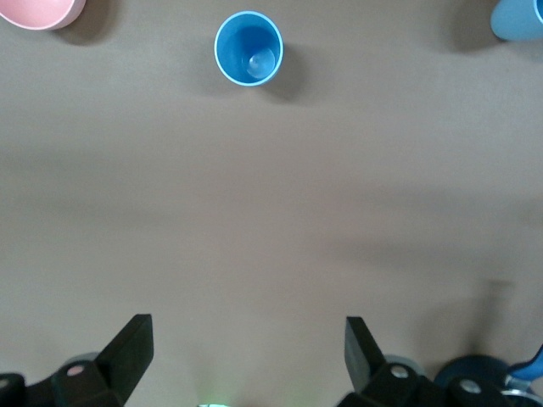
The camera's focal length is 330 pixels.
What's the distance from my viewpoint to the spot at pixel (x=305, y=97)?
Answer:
Looks like 47.9 centimeters.
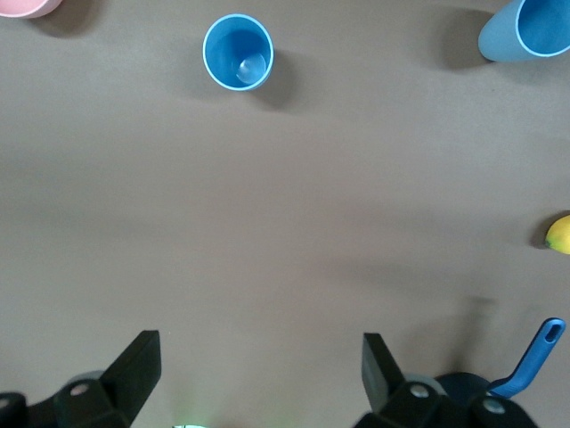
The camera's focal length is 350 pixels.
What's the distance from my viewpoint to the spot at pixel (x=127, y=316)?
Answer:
Looks like 59.2 centimeters.
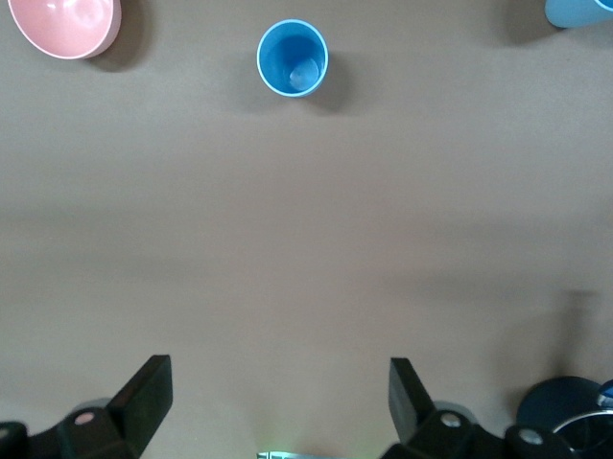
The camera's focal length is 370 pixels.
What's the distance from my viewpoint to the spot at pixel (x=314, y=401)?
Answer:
Looks like 64.2 centimeters.
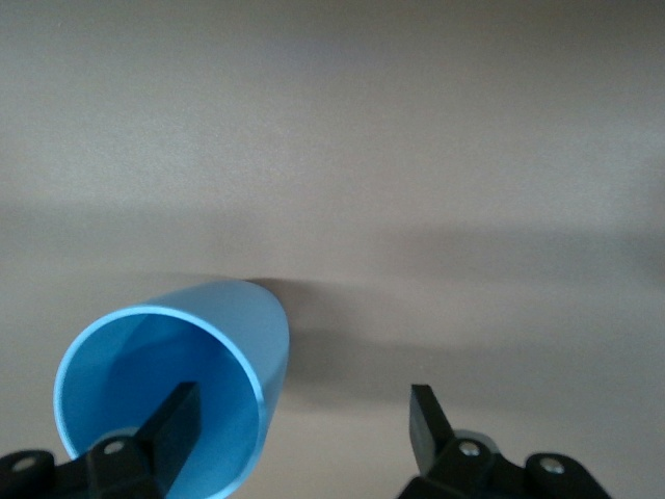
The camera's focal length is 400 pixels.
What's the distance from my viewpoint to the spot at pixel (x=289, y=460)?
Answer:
Looks like 25.2 centimeters.
